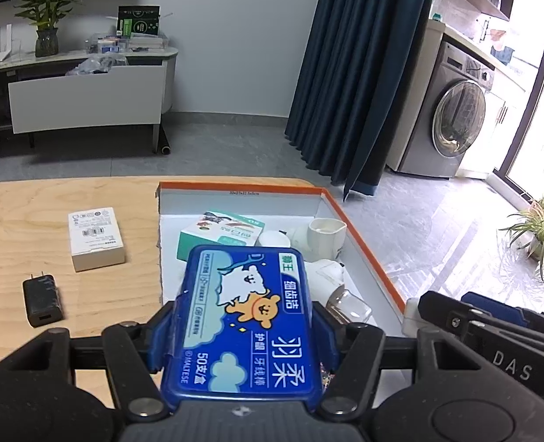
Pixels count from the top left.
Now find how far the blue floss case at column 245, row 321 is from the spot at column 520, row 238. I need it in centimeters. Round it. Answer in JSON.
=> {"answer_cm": 217}
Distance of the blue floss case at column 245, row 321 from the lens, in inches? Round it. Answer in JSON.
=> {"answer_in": 5}
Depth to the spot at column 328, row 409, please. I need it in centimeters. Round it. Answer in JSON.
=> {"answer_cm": 6}
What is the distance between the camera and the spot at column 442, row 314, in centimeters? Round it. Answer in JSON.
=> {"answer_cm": 16}
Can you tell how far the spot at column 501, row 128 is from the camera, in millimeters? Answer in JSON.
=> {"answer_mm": 1954}
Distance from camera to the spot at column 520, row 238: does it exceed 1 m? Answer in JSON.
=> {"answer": true}
